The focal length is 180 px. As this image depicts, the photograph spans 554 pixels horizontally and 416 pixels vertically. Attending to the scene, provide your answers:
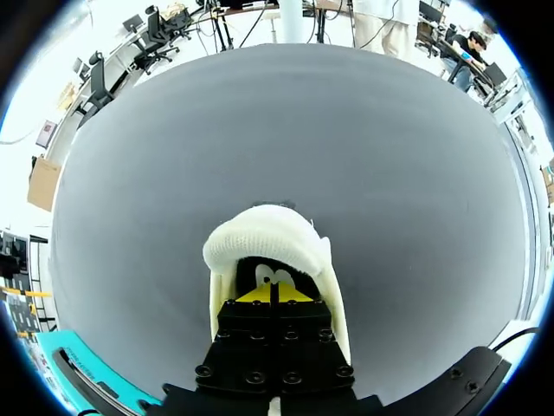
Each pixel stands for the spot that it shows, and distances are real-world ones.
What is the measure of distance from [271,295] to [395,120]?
271 mm

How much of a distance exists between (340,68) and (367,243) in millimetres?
292

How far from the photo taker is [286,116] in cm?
20.9

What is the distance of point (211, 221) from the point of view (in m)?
0.186

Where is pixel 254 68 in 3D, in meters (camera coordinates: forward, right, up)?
(0.245, -0.037, 0.251)

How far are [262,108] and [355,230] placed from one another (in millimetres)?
189

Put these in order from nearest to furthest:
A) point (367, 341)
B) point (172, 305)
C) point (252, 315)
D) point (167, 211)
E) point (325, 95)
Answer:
point (252, 315)
point (367, 341)
point (172, 305)
point (167, 211)
point (325, 95)

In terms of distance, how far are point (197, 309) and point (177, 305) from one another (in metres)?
0.028

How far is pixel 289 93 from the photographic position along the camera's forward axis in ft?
0.723

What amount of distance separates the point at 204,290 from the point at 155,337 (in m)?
0.116

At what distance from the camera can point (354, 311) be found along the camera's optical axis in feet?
0.494

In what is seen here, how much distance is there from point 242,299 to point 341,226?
12.3 centimetres

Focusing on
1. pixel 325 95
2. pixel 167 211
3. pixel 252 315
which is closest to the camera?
pixel 252 315

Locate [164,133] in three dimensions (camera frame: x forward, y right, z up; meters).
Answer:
(0.227, -0.171, 0.121)

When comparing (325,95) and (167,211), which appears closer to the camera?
(167,211)

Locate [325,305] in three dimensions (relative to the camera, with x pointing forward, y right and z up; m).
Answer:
(0.081, 0.025, -0.047)

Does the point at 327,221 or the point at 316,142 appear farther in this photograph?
the point at 316,142

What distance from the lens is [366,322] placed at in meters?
0.146

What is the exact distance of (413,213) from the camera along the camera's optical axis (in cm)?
16.7

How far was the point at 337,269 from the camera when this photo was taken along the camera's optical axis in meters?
0.163

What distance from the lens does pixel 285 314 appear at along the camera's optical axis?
7.4 centimetres

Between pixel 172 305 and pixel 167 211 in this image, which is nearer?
pixel 172 305

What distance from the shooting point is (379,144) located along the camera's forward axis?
0.190m
